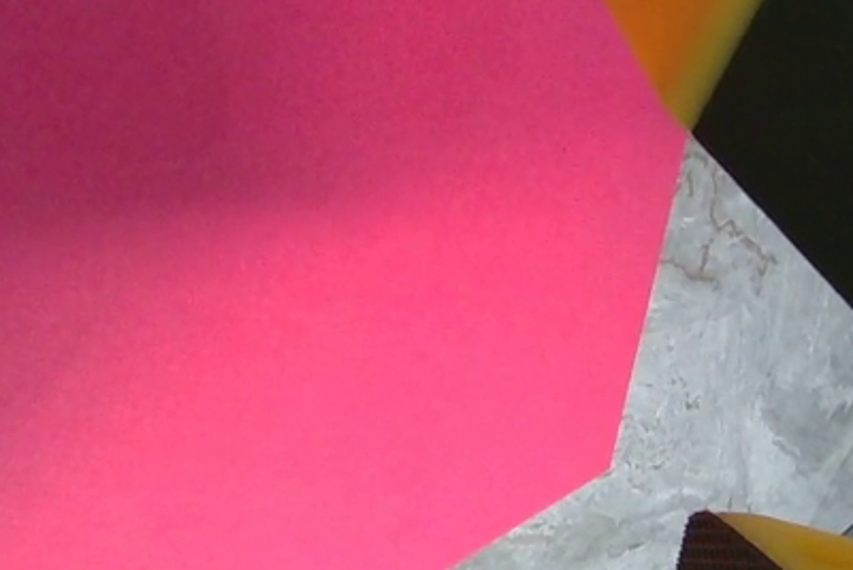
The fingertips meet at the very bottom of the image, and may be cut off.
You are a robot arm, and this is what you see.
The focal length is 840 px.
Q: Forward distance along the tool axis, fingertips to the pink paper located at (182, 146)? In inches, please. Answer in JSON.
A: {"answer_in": 1.1}
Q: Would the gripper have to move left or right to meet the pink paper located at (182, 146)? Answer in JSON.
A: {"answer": "left"}
